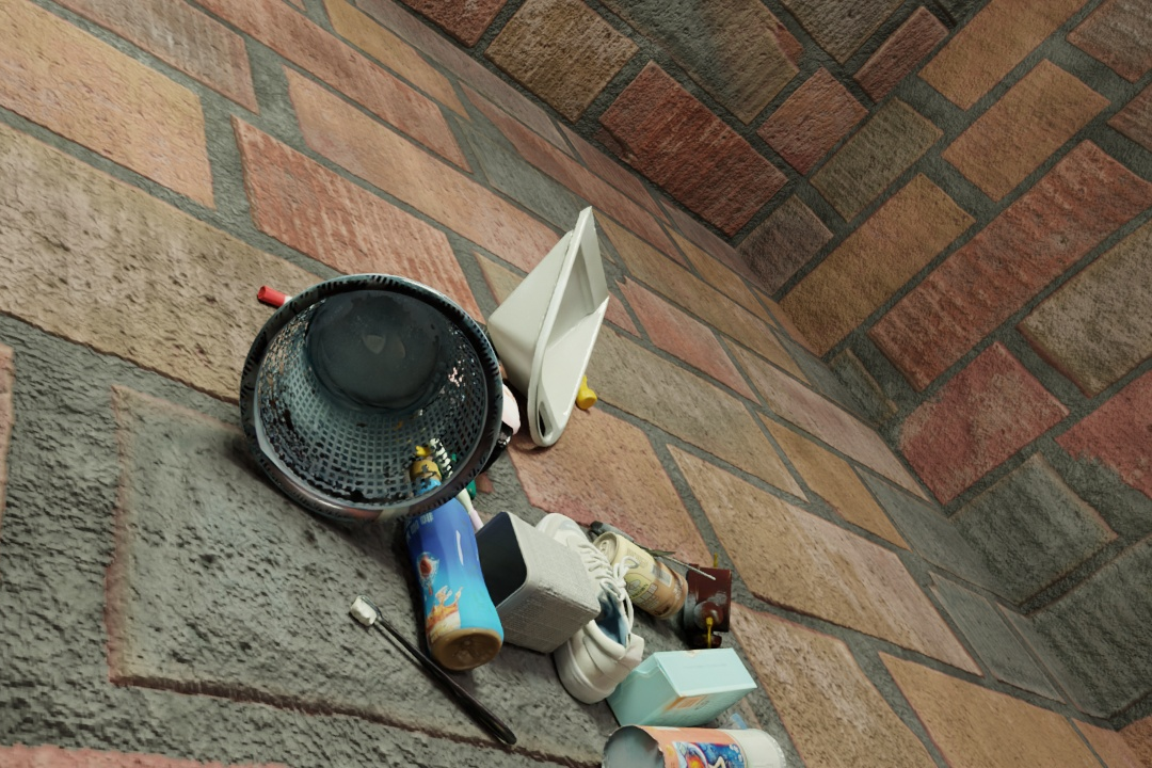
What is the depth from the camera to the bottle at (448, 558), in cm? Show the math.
Opposite edges: (418, 446), (481, 665)
Physical size parallel to the image plane: about 21.0 cm
Size in pixels = sqrt((481 - 418)^2 + (665 - 446)^2) = 228 px
Focal length: about 980 px
Distance from the camera = focal length * physical size / size in pixels = 980 * 21.0 / 228 = 90.3 cm
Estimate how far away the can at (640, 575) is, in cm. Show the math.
Opposite edges: (593, 542), (683, 605)
Physical size parallel to the image plane: about 12.8 cm
Size in pixels = sqrt((683 - 593)^2 + (605 - 542)^2) = 110 px
Distance from the camera = focal length * physical size / size in pixels = 980 * 12.8 / 110 = 114.0 cm
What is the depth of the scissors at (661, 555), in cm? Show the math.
Opposite edges: (588, 527), (707, 568)
Physical size parallel to the image plane: about 14.9 cm
Size in pixels = sqrt((707 - 588)^2 + (568 - 527)^2) = 126 px
Distance from the camera = focal length * physical size / size in pixels = 980 * 14.9 / 126 = 115.9 cm
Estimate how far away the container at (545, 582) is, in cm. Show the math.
Opposite edges: (504, 511), (551, 652)
Physical size parallel to the image plane: about 14.2 cm
Size in pixels = sqrt((551 - 504)^2 + (652 - 511)^2) = 149 px
Distance from the camera = focal length * physical size / size in pixels = 980 * 14.2 / 149 = 93.4 cm
